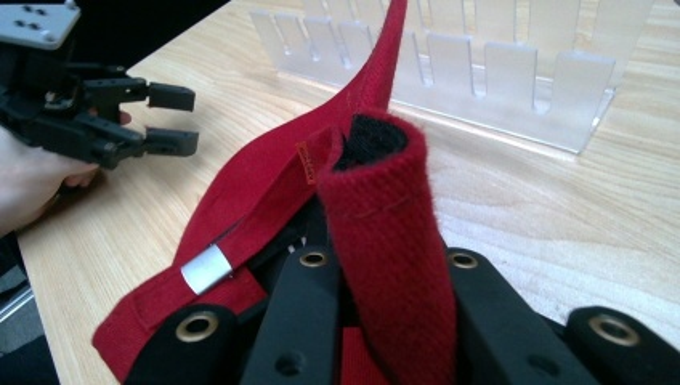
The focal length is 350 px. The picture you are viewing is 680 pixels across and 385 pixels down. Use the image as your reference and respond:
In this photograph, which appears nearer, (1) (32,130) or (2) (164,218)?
(1) (32,130)

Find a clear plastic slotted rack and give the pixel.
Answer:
(448, 72)

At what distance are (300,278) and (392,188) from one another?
0.109 feet

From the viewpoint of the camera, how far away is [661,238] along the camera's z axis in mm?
175

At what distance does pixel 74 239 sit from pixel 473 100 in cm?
34.0

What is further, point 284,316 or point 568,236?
point 568,236

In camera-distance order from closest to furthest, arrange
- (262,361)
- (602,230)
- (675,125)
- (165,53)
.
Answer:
1. (262,361)
2. (602,230)
3. (675,125)
4. (165,53)

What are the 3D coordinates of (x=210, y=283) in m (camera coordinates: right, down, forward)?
(-0.068, 0.048, 0.184)

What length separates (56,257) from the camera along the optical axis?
28.9cm

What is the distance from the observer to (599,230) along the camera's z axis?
0.186 meters

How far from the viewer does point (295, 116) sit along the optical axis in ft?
1.047

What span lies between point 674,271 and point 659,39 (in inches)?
7.47

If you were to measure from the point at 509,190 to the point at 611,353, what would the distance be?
0.568ft

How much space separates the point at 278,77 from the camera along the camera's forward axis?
14.44 inches

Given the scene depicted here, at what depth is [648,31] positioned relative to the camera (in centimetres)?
26.4

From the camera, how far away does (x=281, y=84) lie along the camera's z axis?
35.8 centimetres

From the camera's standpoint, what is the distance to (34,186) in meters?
0.279

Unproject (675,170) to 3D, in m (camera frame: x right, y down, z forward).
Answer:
(0.188, -0.012, 0.193)
